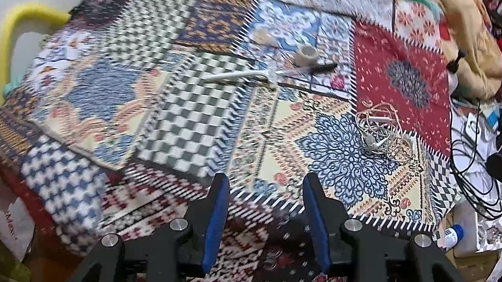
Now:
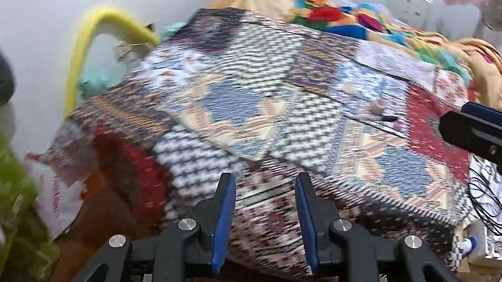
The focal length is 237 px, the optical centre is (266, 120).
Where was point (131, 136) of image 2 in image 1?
[6, 160]
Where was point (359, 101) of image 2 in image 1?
[278, 52]
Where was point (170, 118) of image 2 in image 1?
[35, 128]
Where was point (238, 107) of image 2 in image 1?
[113, 92]
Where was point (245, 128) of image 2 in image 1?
[113, 122]
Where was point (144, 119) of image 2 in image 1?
[18, 135]
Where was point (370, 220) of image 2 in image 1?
[290, 244]
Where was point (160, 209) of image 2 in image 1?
[54, 234]
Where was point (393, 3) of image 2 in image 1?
out of view
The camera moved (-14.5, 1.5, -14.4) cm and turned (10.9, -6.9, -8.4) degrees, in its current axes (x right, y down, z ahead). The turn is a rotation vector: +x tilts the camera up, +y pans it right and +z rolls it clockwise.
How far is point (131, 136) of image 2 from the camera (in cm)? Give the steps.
Match in image 1: (6, 160)
Lens distortion: too large to triangulate
Depth by eye ≈ 36.7 cm
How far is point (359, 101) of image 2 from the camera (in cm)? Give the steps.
Match in image 1: (278, 52)
Lens distortion: too large to triangulate
Depth by eye ≈ 53.9 cm
